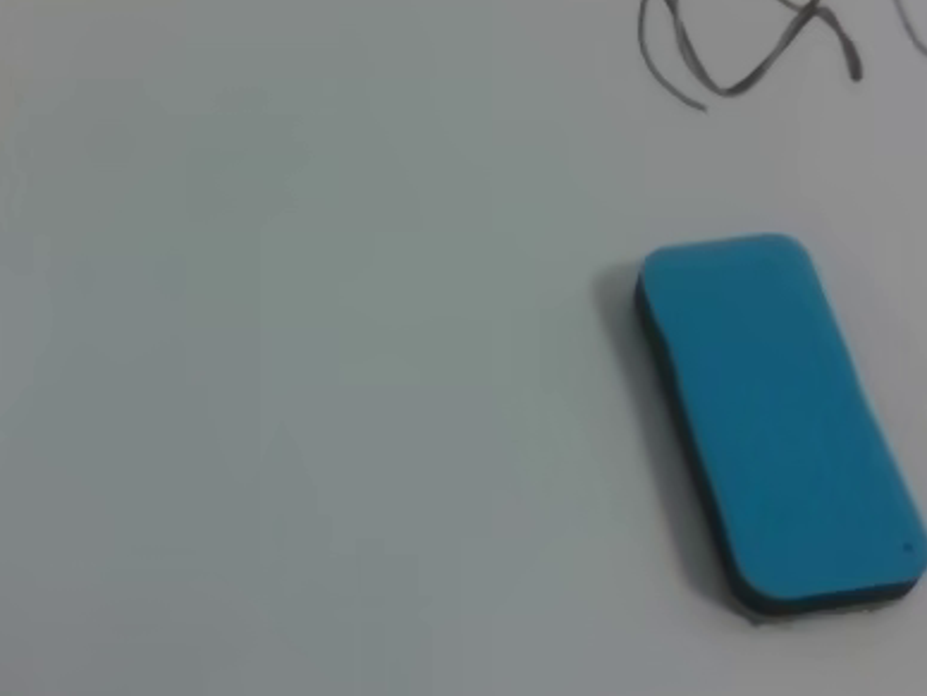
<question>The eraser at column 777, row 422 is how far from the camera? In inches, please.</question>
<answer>~13.5in.</answer>
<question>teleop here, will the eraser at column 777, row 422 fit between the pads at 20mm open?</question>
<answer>No.</answer>
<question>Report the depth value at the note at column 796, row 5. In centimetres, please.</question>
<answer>~42.4cm.</answer>
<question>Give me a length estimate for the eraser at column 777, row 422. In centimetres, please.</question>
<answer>~9.6cm.</answer>
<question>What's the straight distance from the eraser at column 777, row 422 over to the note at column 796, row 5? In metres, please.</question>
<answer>~0.146m.</answer>
